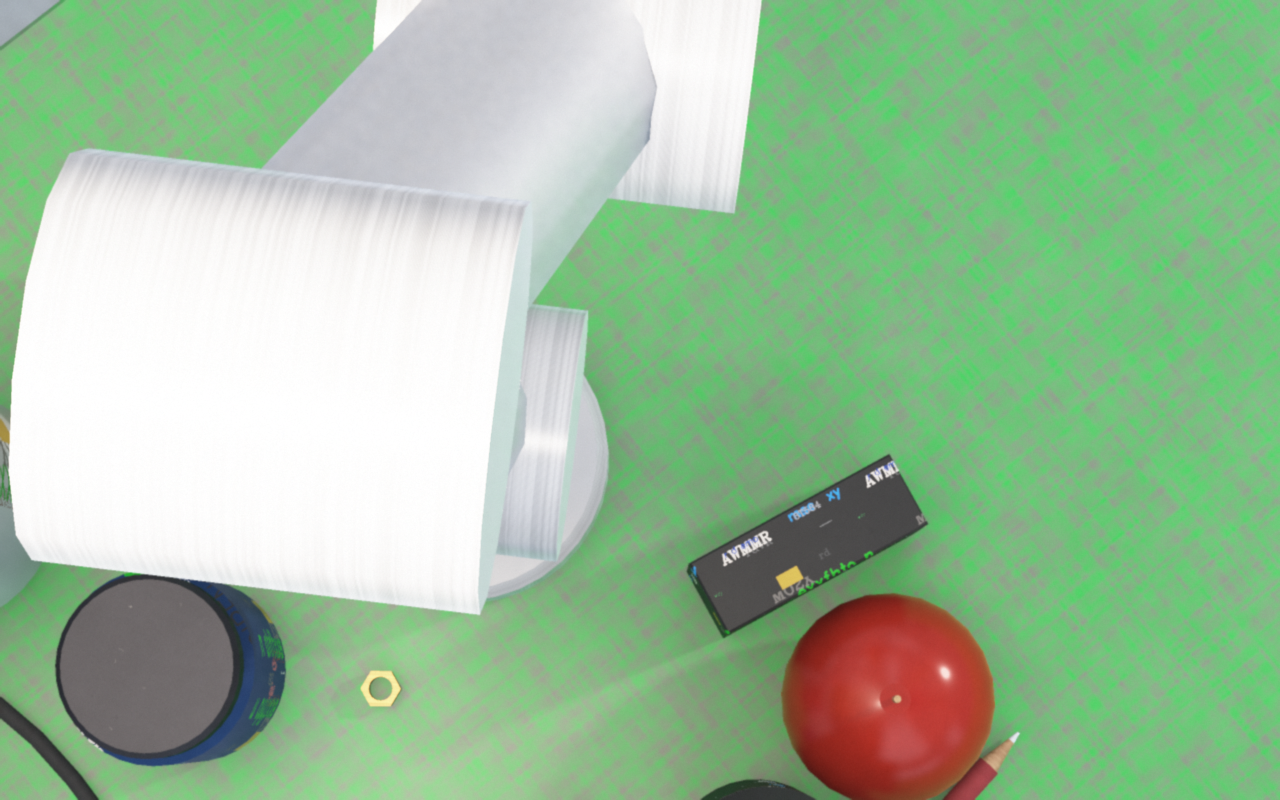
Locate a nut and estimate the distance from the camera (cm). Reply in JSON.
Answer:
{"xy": [369, 681], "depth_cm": 115.3}

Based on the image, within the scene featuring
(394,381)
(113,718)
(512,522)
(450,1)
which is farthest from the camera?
(113,718)

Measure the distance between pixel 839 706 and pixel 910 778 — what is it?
0.036 m

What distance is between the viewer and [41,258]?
570 mm

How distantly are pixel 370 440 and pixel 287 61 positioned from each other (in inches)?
25.10

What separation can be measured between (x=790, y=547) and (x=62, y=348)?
0.557 meters

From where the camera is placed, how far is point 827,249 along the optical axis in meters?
1.176

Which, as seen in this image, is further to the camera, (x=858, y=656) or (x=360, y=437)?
(x=858, y=656)

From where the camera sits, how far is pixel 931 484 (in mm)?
1167

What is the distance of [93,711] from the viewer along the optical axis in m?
1.041

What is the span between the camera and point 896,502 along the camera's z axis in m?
1.098

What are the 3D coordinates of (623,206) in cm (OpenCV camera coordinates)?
(-0.6, -7.3, 117.7)

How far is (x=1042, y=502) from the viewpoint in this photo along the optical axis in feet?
3.825

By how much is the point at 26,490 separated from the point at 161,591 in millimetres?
474

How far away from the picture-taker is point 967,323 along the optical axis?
117.3cm

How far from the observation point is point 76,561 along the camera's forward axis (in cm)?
59.9

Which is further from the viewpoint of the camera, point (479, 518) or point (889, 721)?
point (889, 721)

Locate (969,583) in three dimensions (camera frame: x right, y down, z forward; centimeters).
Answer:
(12.3, 6.8, 116.3)
